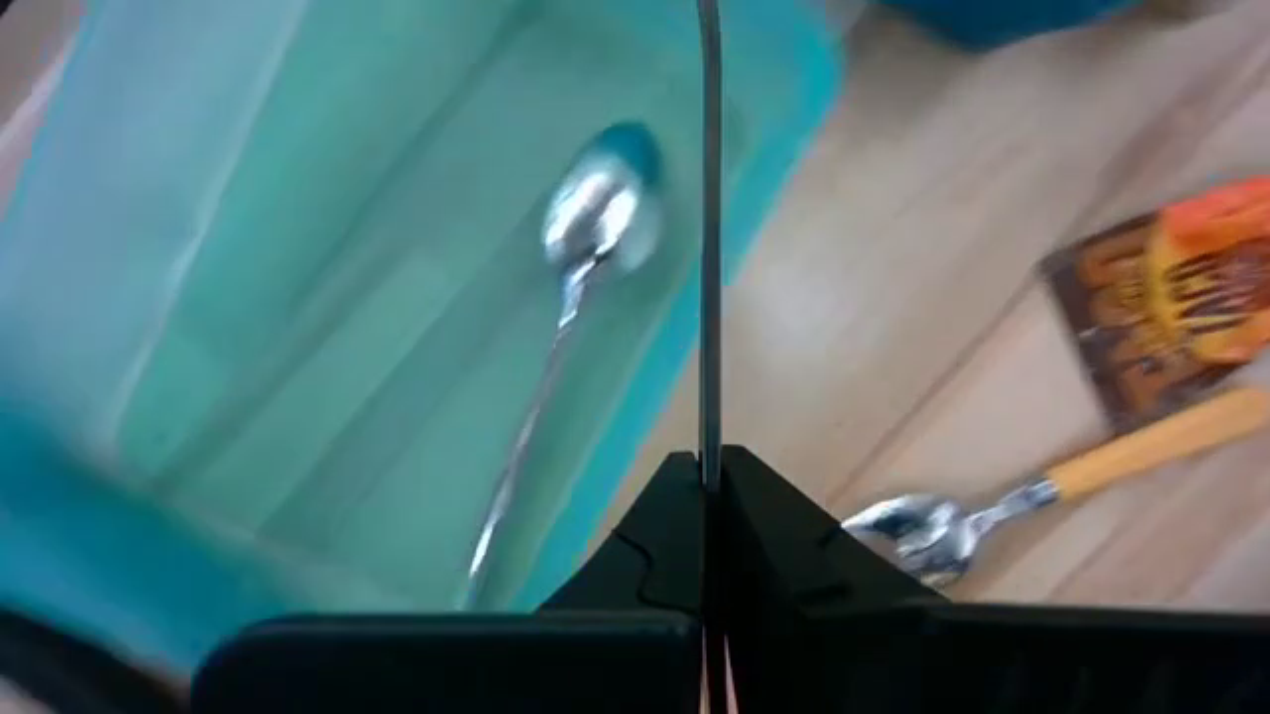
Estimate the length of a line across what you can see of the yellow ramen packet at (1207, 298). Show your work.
True size ≈ 6.6 cm
Edge pixels: (1207, 193), (1207, 361)
Size in the image = 361 − 193 = 168 px
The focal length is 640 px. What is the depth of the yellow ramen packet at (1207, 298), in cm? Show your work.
Depth = focal length × true size ÷ size in the image = 640 × 6.6 ÷ 168 = 25.1 cm
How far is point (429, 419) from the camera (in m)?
0.251
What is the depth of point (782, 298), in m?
0.248
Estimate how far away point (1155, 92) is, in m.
0.242
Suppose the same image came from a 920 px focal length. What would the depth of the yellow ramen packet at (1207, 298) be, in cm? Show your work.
Depth = focal length × true size ÷ size in the image = 920 × 6.6 ÷ 168 = 36.1 cm
